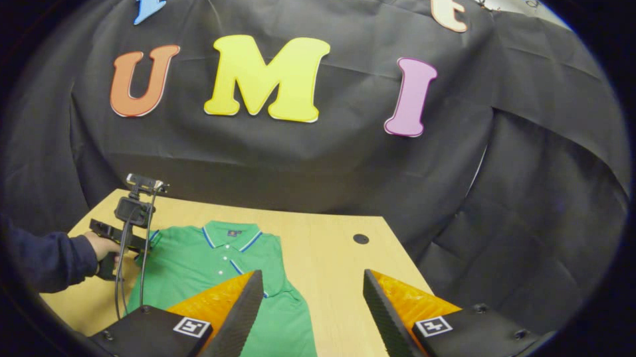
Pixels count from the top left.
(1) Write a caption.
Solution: A green polo shirt lies on a wooden table in front of a black backdrop with colorful letters.
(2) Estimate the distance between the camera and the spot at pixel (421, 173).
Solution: Approximately 743 millimetres
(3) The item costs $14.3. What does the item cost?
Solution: $14.3
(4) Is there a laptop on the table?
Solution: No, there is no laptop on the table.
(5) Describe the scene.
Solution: A green polo shirt with striped collar trim lies on a light wooden table. A hand at the left holds a dark device with a camera on it, and a gripper's two fingers reach in from the bottom. Behind the table, colorful letters hang on a black cloth.
